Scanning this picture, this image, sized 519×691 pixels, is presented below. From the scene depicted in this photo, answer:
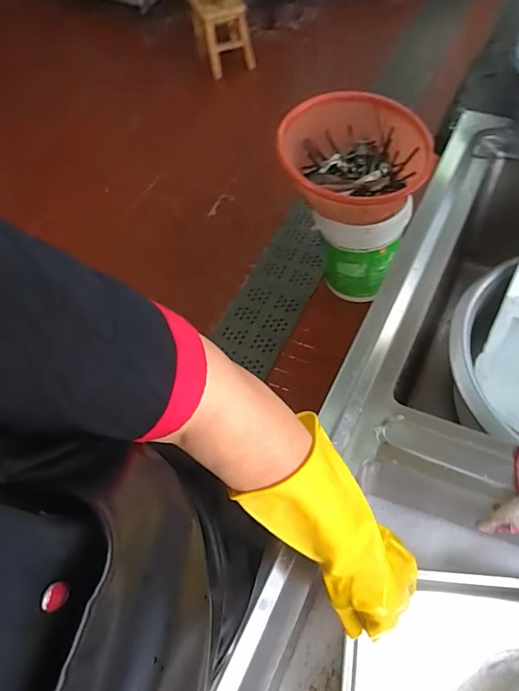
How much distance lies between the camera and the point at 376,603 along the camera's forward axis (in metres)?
0.35

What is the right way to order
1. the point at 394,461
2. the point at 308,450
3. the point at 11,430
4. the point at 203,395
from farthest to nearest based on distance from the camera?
the point at 394,461
the point at 308,450
the point at 203,395
the point at 11,430

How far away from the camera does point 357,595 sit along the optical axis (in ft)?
1.16

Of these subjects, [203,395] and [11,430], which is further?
[203,395]

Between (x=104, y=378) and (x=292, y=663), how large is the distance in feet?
1.56

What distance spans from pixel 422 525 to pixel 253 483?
370 mm

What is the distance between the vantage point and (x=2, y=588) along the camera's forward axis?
6.07 inches

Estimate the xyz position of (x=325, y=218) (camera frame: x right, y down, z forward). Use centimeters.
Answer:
(21.4, -33.6, 137.9)

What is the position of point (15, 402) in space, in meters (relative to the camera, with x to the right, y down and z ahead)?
(-0.098, 0.029, 0.204)

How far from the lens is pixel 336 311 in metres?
1.61

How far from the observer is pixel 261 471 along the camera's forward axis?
0.30 metres

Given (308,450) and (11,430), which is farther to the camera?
(308,450)

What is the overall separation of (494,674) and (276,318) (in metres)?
1.31

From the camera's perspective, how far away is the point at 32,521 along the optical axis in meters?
0.16

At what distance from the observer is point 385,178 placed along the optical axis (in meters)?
1.32

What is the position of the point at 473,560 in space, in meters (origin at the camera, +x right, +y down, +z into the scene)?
(0.293, 0.296, 0.521)

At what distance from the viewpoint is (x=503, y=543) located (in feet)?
1.69

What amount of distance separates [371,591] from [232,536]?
13.4 cm

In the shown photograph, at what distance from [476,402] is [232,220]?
5.380 ft

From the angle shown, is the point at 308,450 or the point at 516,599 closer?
the point at 308,450

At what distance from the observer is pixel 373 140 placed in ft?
4.78

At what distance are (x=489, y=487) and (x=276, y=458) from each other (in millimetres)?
280

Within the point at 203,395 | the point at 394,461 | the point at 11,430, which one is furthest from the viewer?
the point at 394,461
